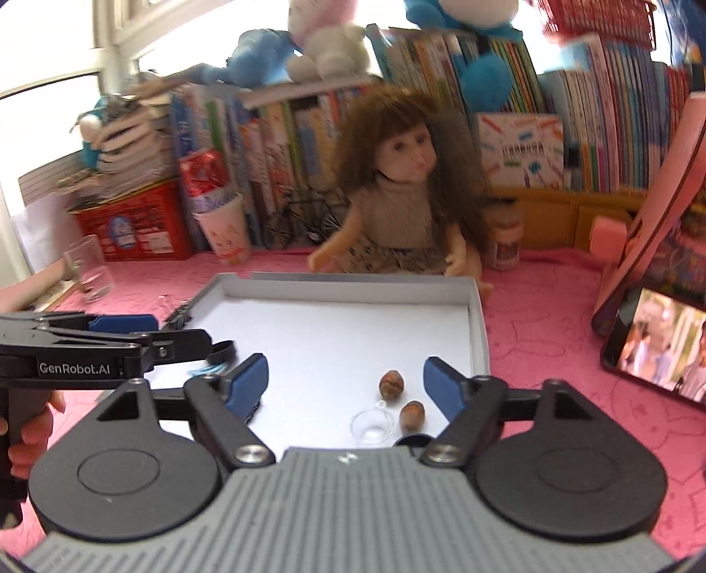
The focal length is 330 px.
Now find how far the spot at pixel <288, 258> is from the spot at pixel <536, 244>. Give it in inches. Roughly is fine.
Straight line: 14 in.

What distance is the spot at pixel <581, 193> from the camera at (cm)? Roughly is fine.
The spot at pixel <581, 193> sits about 35 cm away.

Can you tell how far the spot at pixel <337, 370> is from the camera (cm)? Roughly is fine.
Looks like 27 cm.

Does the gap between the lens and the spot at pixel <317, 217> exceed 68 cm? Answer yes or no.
no

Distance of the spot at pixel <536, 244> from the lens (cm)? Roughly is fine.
The camera is 40 cm from the spot at pixel <536, 244>.

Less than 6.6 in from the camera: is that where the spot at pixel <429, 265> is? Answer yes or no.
no

